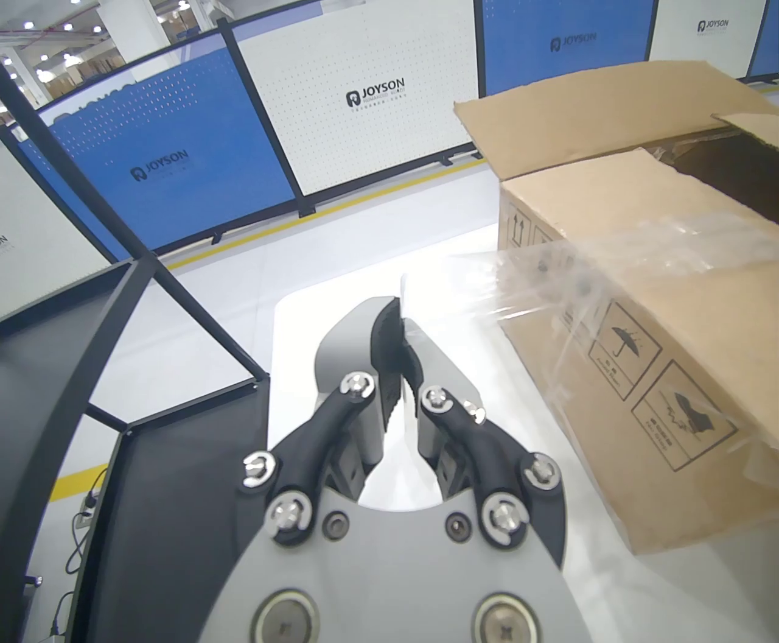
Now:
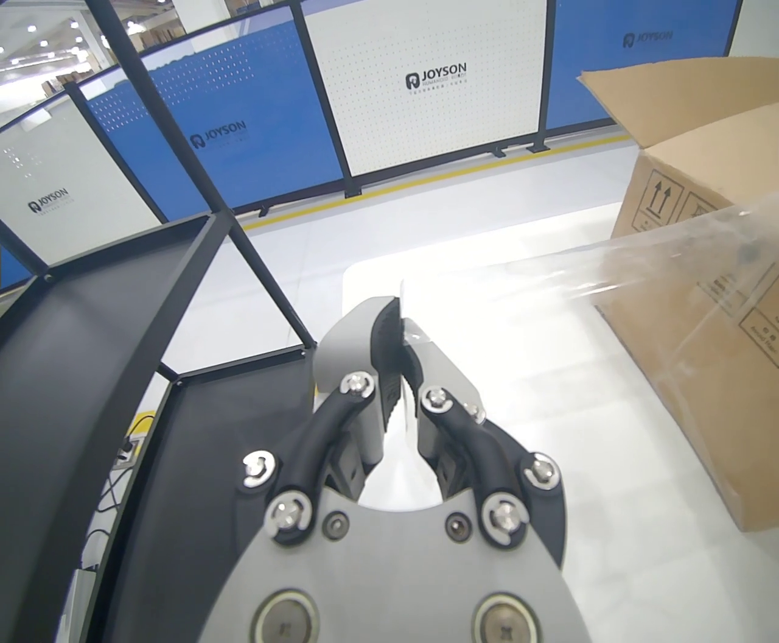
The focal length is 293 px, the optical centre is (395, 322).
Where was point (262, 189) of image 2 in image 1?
[212, 216]
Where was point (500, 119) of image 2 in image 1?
[442, 130]
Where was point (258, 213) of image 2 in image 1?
[210, 240]
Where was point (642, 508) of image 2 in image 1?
hidden
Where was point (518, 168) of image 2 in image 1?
[464, 175]
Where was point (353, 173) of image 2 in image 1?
[304, 192]
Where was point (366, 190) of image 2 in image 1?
[320, 208]
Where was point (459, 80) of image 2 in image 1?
[399, 95]
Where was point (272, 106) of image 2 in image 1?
[214, 132]
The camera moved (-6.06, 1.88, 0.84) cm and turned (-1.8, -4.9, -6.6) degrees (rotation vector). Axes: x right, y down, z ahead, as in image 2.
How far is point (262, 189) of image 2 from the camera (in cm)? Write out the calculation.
Match in image 1: (212, 216)
Lens distortion: small
Without the rotation = (212, 216) rotated by (1.8, 4.9, 6.6) degrees = (256, 192)
Shift in x = 256 - 262 = -6 px, too small to triangulate
Depth ≈ 223.6 cm
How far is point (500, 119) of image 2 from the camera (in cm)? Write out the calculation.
Match in image 1: (442, 130)
Lens distortion: small
Without the rotation = (442, 130) rotated by (1.8, 4.9, 6.6) degrees = (493, 121)
Shift in x = 493 - 500 = -7 px, too small to triangulate
Depth ≈ 203.2 cm
